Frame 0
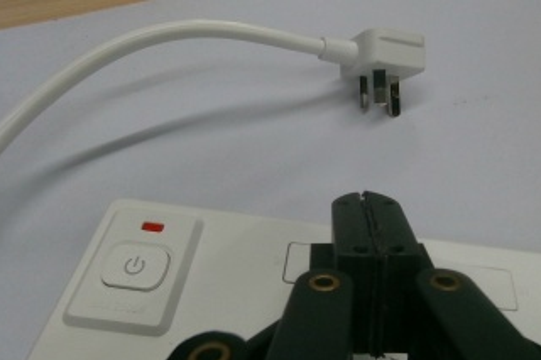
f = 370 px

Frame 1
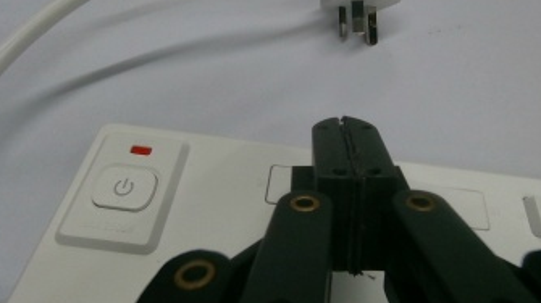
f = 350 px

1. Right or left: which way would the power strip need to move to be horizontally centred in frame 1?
right
